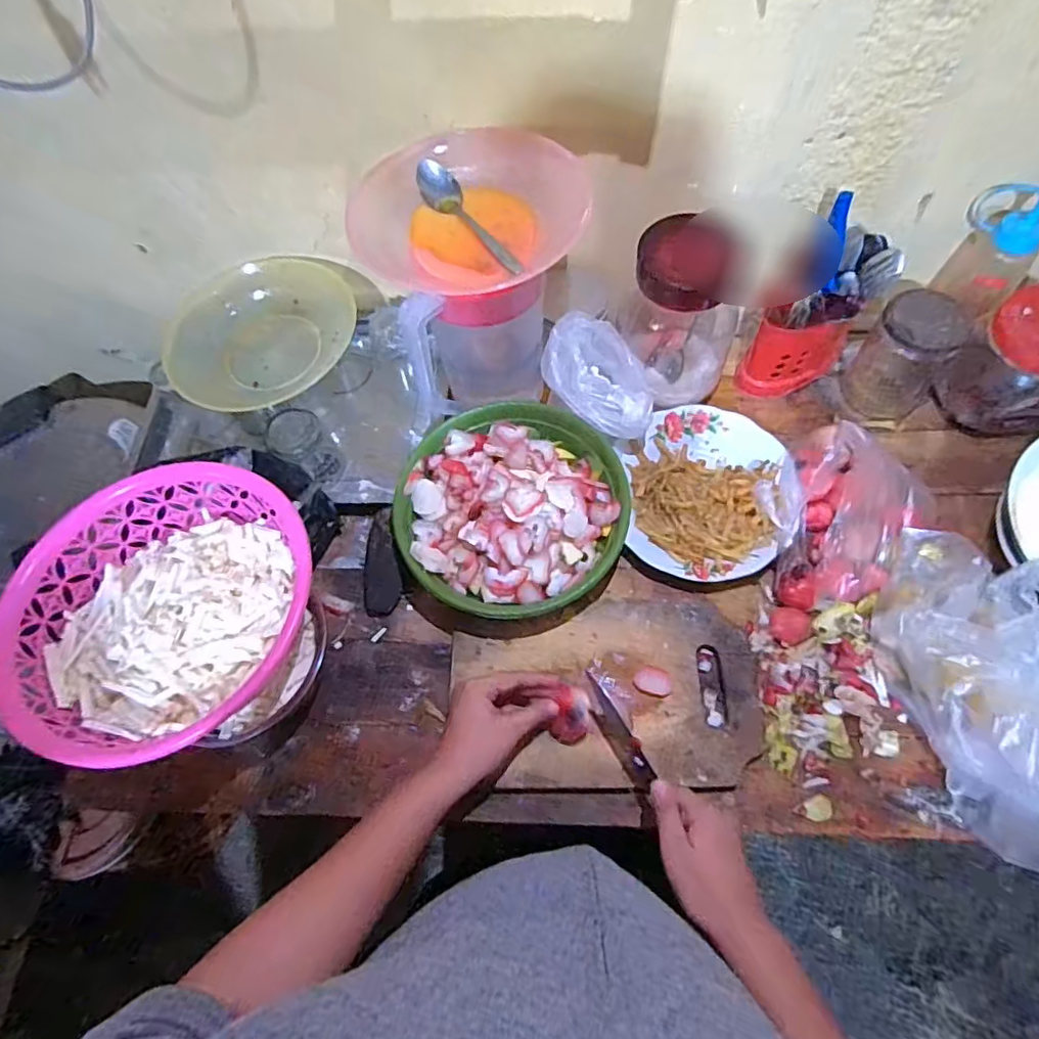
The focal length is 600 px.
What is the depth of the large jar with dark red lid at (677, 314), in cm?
66.8
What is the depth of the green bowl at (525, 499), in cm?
64.3
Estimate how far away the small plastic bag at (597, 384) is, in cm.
66.0
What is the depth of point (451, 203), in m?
0.550
